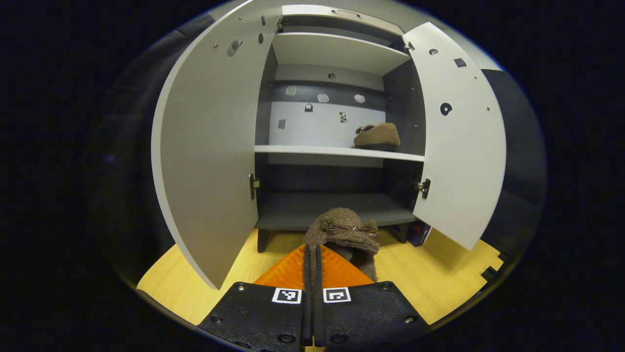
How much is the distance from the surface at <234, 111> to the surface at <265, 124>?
304 mm
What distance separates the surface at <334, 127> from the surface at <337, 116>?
52 mm
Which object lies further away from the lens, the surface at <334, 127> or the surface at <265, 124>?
the surface at <334, 127>
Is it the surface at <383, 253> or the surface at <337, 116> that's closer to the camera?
the surface at <383, 253>
